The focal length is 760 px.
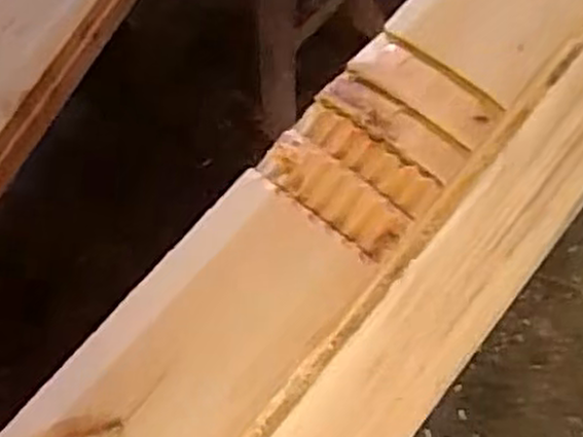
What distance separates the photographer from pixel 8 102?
38.62 inches

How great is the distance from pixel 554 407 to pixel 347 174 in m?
1.181

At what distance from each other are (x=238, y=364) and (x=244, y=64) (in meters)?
1.659

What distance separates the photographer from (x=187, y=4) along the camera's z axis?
183.7 centimetres

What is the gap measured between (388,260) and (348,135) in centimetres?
5.7

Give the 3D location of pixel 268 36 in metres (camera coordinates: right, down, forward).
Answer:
(-0.045, -0.359, 1.461)

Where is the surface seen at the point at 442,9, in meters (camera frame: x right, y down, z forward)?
(0.071, -0.099, 0.351)

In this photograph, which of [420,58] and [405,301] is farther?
[405,301]

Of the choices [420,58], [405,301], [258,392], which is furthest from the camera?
[405,301]

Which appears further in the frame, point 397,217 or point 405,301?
point 405,301

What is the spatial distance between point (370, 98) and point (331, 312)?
9.7 cm

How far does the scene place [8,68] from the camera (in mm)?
1022

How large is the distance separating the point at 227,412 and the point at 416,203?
116 mm

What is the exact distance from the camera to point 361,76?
345 millimetres

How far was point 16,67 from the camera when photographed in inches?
40.26

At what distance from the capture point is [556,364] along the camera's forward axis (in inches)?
55.32

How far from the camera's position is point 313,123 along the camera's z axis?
0.339 m

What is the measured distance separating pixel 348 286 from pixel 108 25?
0.851m

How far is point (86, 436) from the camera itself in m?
0.306

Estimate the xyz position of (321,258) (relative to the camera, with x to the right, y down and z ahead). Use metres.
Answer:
(0.012, 0.016, 0.320)

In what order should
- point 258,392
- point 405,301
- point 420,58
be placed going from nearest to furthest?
point 258,392, point 420,58, point 405,301

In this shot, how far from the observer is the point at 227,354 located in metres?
0.314
